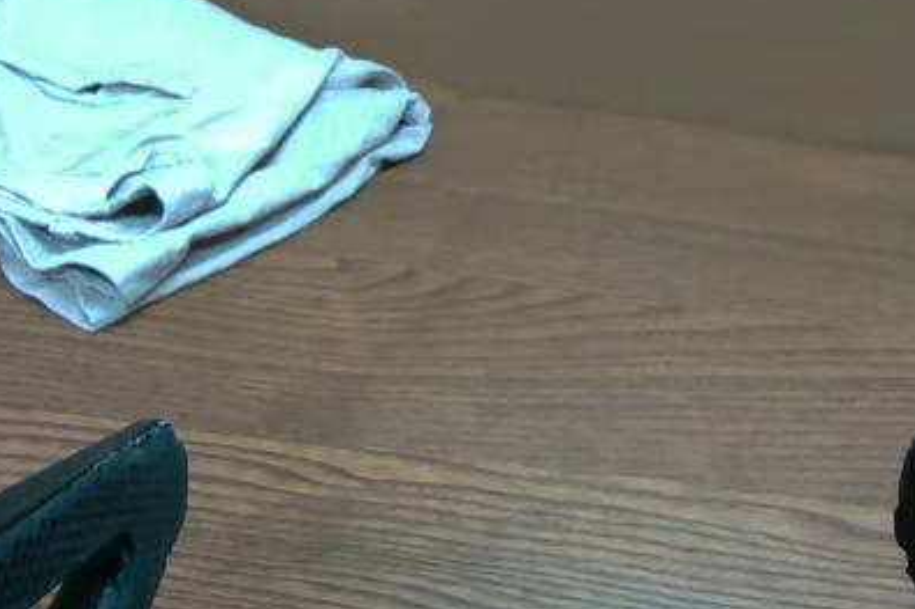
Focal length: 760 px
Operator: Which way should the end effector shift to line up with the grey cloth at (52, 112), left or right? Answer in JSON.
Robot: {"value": "left"}
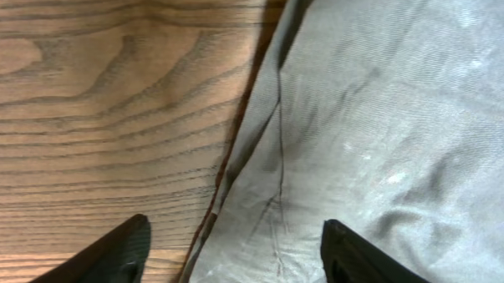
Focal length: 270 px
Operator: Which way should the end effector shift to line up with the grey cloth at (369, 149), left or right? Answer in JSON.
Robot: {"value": "right"}
